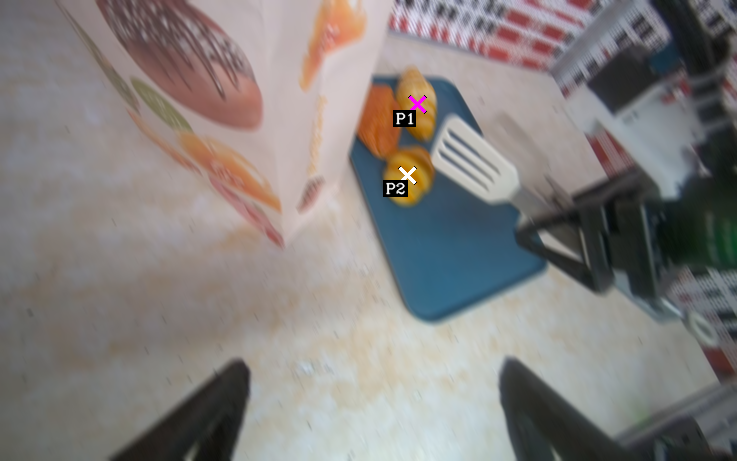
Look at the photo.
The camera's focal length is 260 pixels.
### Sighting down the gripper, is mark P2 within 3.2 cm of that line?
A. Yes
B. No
B. No

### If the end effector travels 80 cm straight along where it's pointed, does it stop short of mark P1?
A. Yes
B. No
B. No

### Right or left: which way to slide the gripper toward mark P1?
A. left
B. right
B. right

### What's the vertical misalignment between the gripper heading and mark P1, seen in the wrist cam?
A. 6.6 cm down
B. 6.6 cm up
B. 6.6 cm up

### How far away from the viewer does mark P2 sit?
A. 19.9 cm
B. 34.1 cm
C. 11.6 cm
B. 34.1 cm

